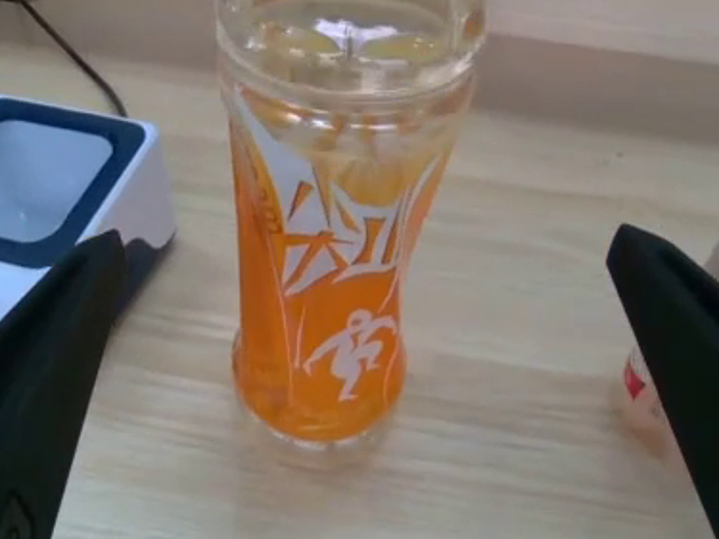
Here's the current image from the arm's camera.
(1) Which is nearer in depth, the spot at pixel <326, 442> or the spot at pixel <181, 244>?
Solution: The spot at pixel <326, 442>
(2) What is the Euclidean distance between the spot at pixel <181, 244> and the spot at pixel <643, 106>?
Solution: ~0.362m
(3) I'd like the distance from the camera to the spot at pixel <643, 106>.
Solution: ~0.484m
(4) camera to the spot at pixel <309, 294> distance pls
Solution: ~0.185m
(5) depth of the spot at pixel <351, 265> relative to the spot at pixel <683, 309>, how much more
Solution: ~0.078m
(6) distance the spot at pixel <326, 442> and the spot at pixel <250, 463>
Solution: ~0.037m
